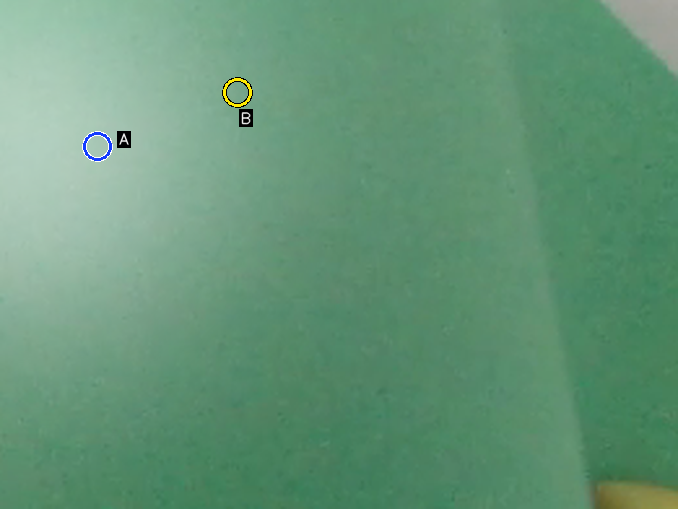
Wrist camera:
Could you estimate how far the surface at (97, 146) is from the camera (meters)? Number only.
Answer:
0.086
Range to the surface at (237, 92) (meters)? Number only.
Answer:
0.084
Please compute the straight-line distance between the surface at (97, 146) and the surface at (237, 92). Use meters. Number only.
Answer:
0.013
